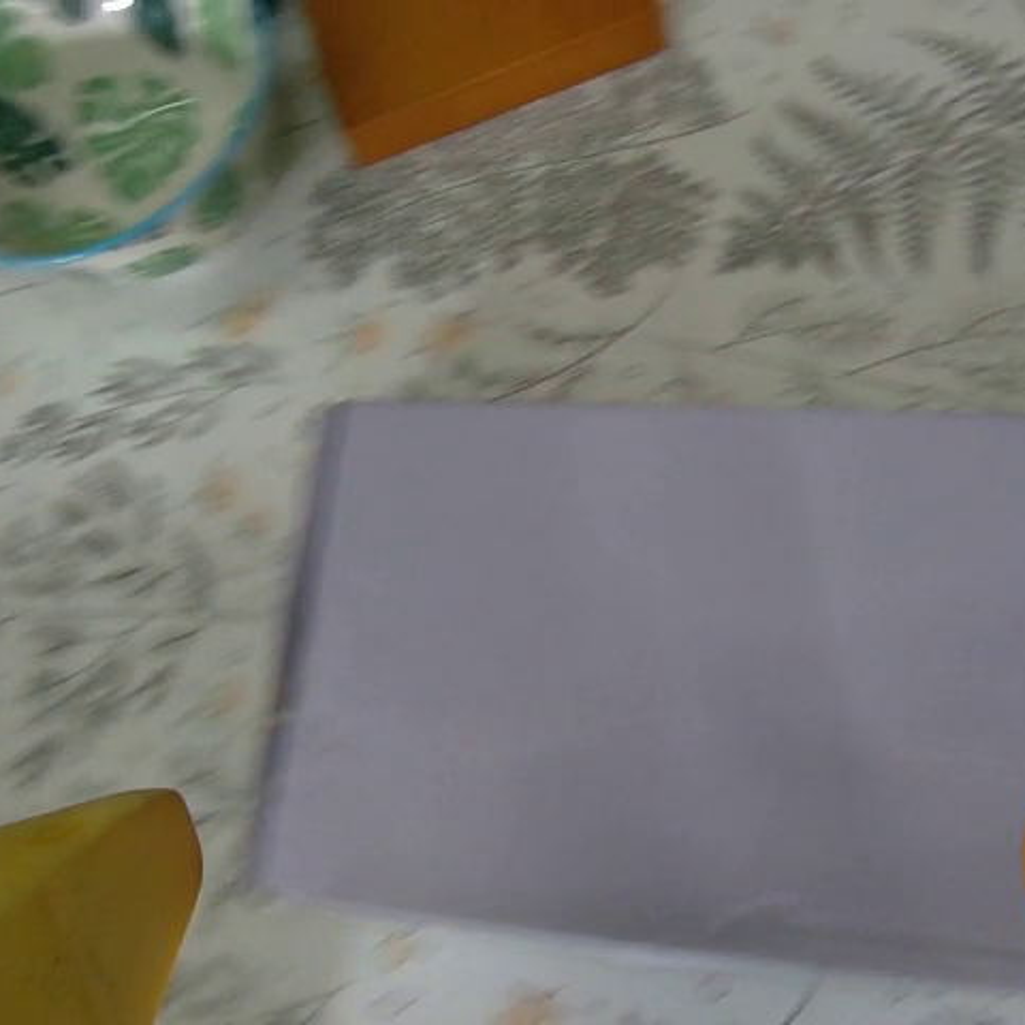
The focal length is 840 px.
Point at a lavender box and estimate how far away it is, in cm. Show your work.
Pixel: (692, 663)
Endpoints: (673, 948), (733, 411)
Apparent span = √((733 − 673)² + (948 − 411)²) = 540 px
Actual span ≈ 12.9 cm
Distance from the camera = focal length × actual span ÷ apparent span = 840 × 12.9 ÷ 540 = 20.1 cm
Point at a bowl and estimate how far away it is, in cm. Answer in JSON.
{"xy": [71, 129], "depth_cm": 29.8}
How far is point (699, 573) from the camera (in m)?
0.208
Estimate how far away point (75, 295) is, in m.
0.302
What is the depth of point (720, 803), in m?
0.192
